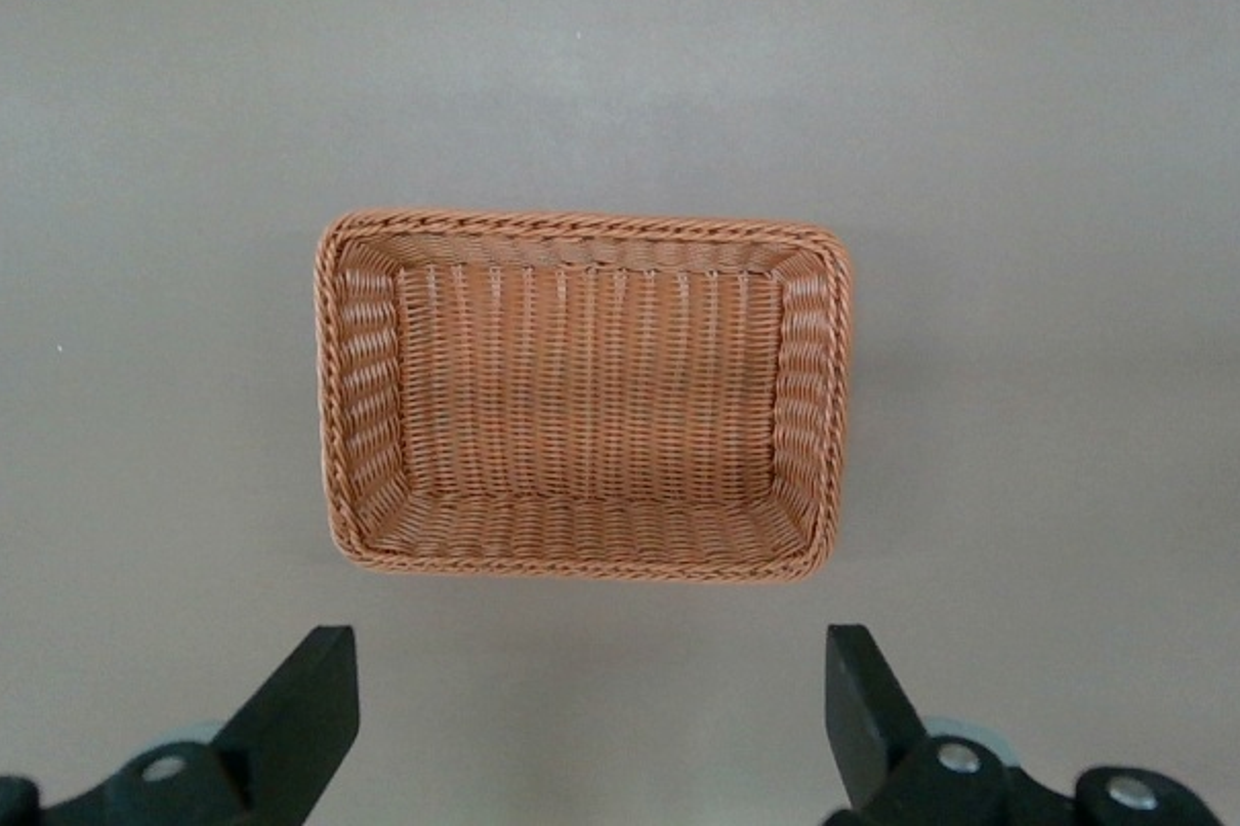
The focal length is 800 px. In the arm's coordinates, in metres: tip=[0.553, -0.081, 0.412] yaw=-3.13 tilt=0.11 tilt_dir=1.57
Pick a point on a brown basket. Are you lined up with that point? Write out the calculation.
Brown basket: pixel (562, 394)
Where the gripper would land: (629, 316)
Offset right in the picture ≈ -0.050 m
Offset up in the picture ≈ -0.055 m
Picture right, in the arm's axes = (cos(yaw), sin(yaw)) = (cos(-3.13), sin(-3.13)) = (-1.000, -0.012)
Picture up, in the arm's axes = (-sin(yaw), cos(yaw)) = (0.012, -1.000)
Move = offset right · picture right + offset up · picture up = -0.050 · (-1.000, -0.012) + (-0.055) · (0.012, -1.000) = (0.049, 0.056) m
Goal = tip + move = (0.553, -0.081) + (0.049, 0.056) = (0.602, -0.025) m
Length of the move = √(0.049² + 0.056²) = 0.074 m
Lined up (within 0.02 m)? 0.074 ≥ 0.02, so no
